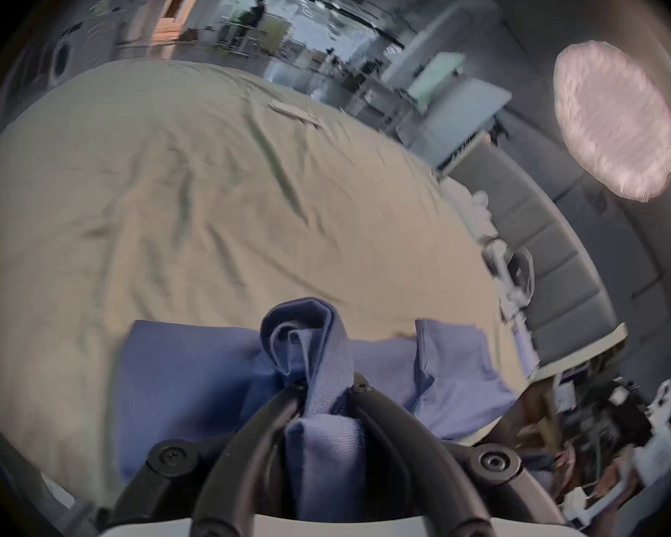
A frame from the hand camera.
**Report the depth value at the point at (x=242, y=383). I need it in mm.**
Approx. 124 millimeters

**Report the depth value at the point at (x=464, y=221). I need it in mm.**
Approx. 708 millimeters

**How far is the point at (x=446, y=124) from me, looking through this camera? I need it in mm.**
Approx. 2504 millimeters

**depth of the point at (x=428, y=155)
I need it in mm.**
Approx. 2732 millimeters

